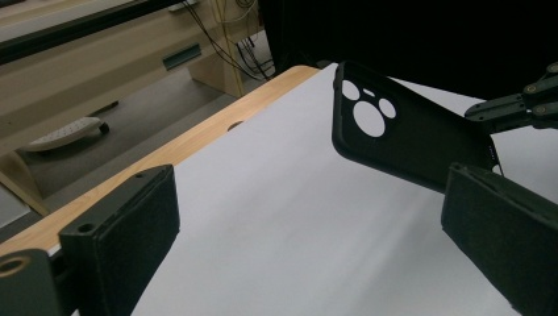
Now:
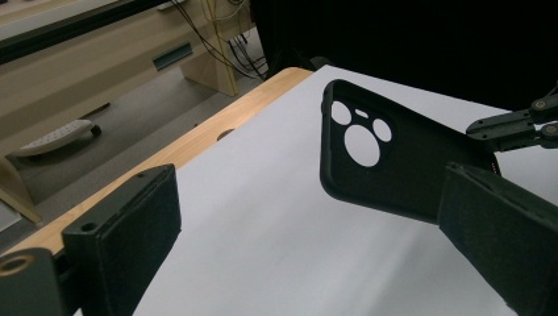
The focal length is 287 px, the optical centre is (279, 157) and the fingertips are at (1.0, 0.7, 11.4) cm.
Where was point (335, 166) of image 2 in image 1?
[346, 131]
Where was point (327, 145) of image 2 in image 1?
[338, 112]
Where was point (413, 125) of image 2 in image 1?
[416, 106]
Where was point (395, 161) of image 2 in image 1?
[399, 134]
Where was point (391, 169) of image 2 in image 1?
[395, 140]
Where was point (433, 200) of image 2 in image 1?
[435, 169]
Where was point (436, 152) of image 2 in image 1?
[436, 131]
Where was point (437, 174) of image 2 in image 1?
[438, 149]
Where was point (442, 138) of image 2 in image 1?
[442, 120]
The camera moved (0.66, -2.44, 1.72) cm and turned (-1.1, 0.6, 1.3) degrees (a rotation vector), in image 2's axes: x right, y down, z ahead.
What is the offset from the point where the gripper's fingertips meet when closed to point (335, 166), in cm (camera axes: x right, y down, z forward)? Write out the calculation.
In image 1: (346, 131)
Lens distortion: small
Corrected for the turn = (346, 131) rotated by (1.1, -0.6, -1.3) degrees = (342, 124)
Disparity in y = 124 - 166 = -42 px
Pixels from centre = 124 - 157 = -33 px
Depth = (focal length · move down - pixels from centre · move ahead) / disparity = (287 · (-2.44) - (-33) · 1.72) / (-42) = (-700.28 - (-56.76)) / (-42) = -643.52 / (-42) = 15.3 cm
Right of the camera = (x - centre x) · depth / focal length = (335 - 279) · 15.3 / 287 = 3.0 cm
Down from the camera = (y - centre y) · depth / focal length = (166 - 157) · 15.3 / 287 = 0.5 cm
From the fingertips = (right, down, depth) - fingertips = (3.0, 0.5, 15.3) - (1.0, 0.7, 11.4) = (2.0, -0.2, 3.9) cm
If I closed now, would that point be between the fingertips? no
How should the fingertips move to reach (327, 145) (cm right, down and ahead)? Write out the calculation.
In image 1: (338, 112)
Lens distortion: small
Corrected for the turn = (338, 112) rotated by (1.1, -0.6, -1.3) degrees = (334, 105)
Disparity in y = 105 - 145 = -40 px
Pixels from centre = 105 - 157 = -52 px
Depth = (focal length · move down - pixels from centre · move ahead) / disparity = (287 · (-2.44) - (-52) · 1.72) / (-40) = (-700.28 - (-89.44)) / (-40) = -610.84 / (-40) = 15.3 cm
Right of the camera = (x - centre x) · depth / focal length = (327 - 279) · 15.3 / 287 = 2.6 cm
Down from the camera = (y - centre y) · depth / focal length = (145 - 157) · 15.3 / 287 = -0.6 cm
From the fingertips = (right, down, depth) - fingertips = (2.6, -0.6, 15.3) - (1.0, 0.7, 11.4) = (1.6, -1.3, 3.9) cm
If I closed now, would that point be between the fingertips? no
